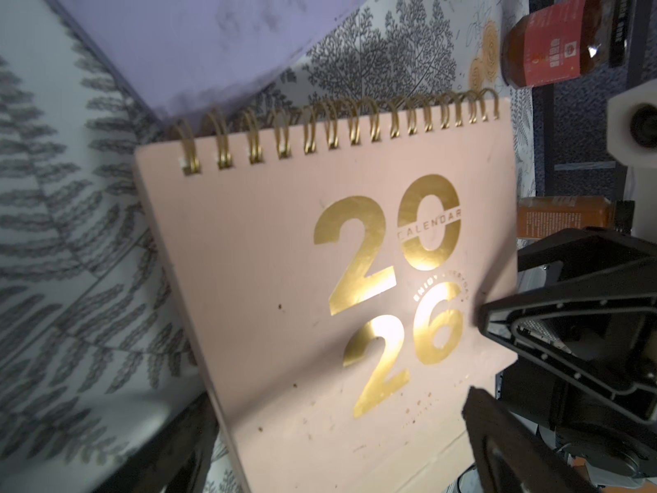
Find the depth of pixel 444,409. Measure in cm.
14.4 cm
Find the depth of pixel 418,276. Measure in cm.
11.7 cm
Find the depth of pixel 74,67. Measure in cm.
6.8 cm
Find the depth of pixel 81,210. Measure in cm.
7.2 cm
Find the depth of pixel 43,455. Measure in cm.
7.2 cm
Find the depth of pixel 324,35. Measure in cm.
11.3 cm
